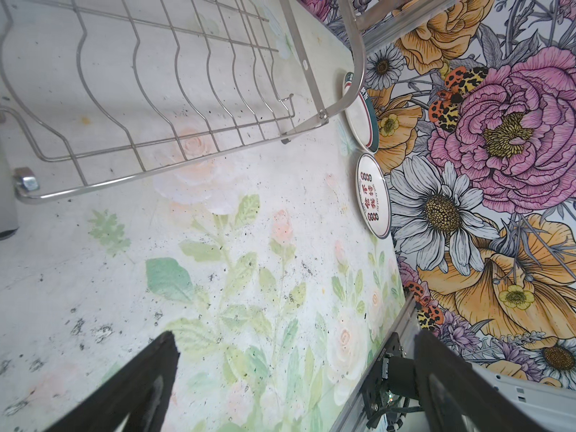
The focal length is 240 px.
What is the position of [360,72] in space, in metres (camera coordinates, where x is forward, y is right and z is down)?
(0.280, 0.086, -0.160)

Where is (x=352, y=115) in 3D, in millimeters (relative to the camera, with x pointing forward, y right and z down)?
(614, 167, -245)

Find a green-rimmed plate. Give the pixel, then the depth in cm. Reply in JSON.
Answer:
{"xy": [361, 111], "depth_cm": 66.2}

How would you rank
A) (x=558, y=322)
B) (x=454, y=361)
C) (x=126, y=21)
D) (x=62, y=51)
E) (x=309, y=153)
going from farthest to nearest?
(x=558, y=322)
(x=309, y=153)
(x=126, y=21)
(x=62, y=51)
(x=454, y=361)

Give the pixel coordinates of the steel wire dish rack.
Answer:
(147, 111)

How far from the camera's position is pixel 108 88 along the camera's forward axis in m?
0.209

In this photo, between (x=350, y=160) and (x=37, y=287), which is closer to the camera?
(x=37, y=287)

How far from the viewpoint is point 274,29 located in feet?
1.350

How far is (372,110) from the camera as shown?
68.7cm

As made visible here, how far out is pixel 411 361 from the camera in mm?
474

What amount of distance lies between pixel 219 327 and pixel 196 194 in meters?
0.129

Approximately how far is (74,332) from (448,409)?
0.219 metres

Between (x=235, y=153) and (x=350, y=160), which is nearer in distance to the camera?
(x=235, y=153)

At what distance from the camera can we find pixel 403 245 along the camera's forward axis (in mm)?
761

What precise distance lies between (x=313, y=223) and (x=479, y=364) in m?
0.681

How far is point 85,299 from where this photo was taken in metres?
0.179

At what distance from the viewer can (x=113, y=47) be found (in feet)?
0.712

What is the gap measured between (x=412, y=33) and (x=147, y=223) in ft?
2.727

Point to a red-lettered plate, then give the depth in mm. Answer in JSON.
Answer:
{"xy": [373, 201], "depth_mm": 620}

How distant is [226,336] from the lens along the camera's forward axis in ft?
0.838
